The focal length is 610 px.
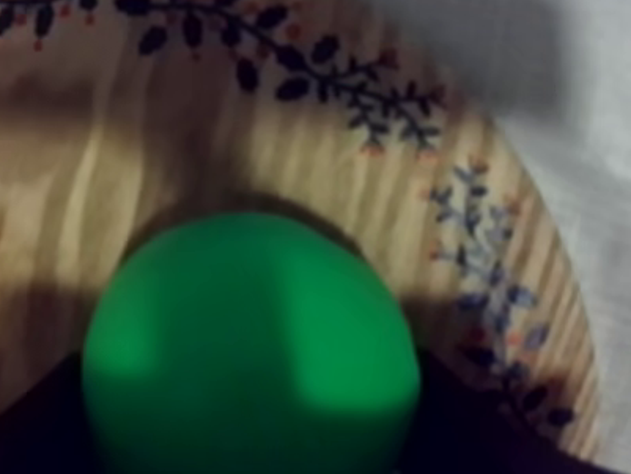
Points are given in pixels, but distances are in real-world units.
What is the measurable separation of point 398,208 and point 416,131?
17 mm

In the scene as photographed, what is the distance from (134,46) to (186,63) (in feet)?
0.042

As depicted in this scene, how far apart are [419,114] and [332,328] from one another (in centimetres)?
5.5

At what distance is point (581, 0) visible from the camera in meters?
0.148

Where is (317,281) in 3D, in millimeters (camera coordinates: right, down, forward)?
(0, 7, 104)

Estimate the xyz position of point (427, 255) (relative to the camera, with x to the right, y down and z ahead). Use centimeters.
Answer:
(2.5, 0.4, 13.5)

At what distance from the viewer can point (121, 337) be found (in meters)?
0.101

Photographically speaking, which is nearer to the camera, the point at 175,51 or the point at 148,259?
the point at 148,259

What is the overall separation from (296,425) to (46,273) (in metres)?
0.078

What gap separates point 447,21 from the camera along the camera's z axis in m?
0.145

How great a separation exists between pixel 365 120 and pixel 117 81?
0.185 ft

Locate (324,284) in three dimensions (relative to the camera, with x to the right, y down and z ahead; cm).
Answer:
(0.2, 0.8, 10.4)

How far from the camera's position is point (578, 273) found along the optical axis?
15.3 centimetres

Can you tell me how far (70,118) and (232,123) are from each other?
0.038m

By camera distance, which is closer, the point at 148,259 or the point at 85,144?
the point at 148,259

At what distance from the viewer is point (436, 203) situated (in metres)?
0.134

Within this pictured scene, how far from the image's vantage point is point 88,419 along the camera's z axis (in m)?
0.104

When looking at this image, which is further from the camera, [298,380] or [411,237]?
[411,237]

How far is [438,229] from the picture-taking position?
0.135 m

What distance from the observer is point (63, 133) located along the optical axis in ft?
0.435

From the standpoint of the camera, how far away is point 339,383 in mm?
99
